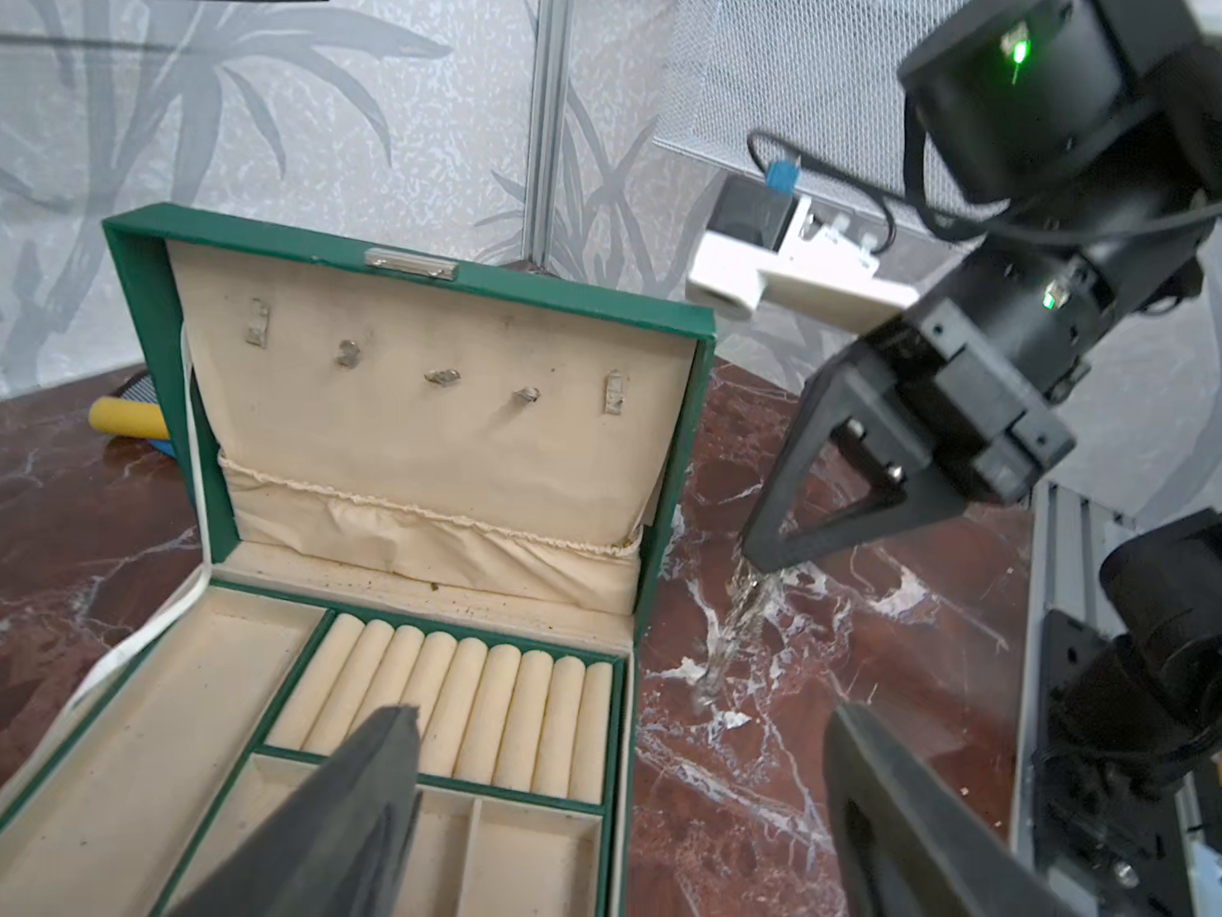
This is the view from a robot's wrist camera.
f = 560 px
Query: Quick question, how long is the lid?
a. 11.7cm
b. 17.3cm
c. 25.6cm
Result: c. 25.6cm
